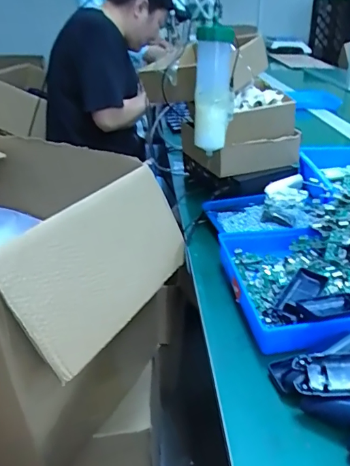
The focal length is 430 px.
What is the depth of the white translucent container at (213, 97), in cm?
73.6
